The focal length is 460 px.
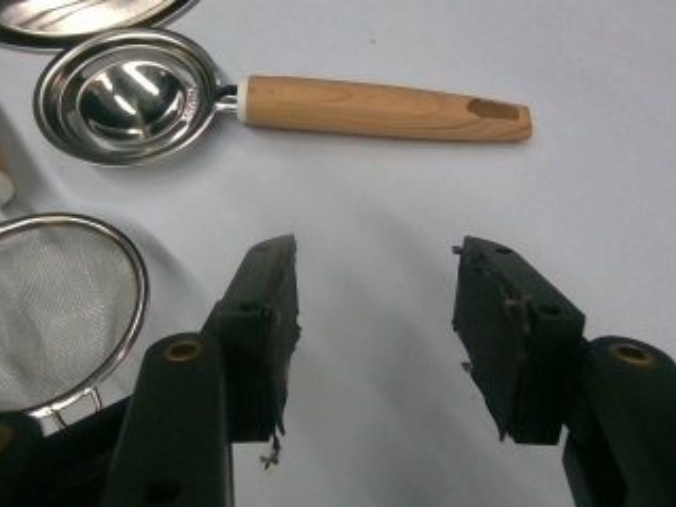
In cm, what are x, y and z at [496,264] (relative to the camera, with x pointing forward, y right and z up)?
(8.8, 3.0, -0.2)

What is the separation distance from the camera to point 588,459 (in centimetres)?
6.4

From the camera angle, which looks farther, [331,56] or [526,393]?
[331,56]

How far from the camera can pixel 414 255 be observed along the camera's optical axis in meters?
0.180

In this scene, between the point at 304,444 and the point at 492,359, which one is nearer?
the point at 492,359

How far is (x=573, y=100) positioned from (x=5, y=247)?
0.785 feet

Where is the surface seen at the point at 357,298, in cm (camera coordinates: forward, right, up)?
(17.2, 0.7, -1.7)

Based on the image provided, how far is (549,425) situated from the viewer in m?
0.076

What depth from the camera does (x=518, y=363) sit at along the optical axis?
2.92 inches

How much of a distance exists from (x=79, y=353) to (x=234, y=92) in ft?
0.381

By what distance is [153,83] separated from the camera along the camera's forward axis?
19.0 centimetres

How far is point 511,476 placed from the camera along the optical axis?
0.499 ft

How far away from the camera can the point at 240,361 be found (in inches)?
2.94

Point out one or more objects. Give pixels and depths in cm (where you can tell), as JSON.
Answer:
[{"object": "wooden-handled steel scoop", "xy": [128, 96], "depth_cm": 18.7}, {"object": "small mesh strainer", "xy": [20, 312]}]

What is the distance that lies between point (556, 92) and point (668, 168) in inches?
2.31

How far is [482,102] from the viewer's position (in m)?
0.192

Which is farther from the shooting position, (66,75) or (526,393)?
(66,75)

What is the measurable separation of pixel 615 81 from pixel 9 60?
28.2 centimetres
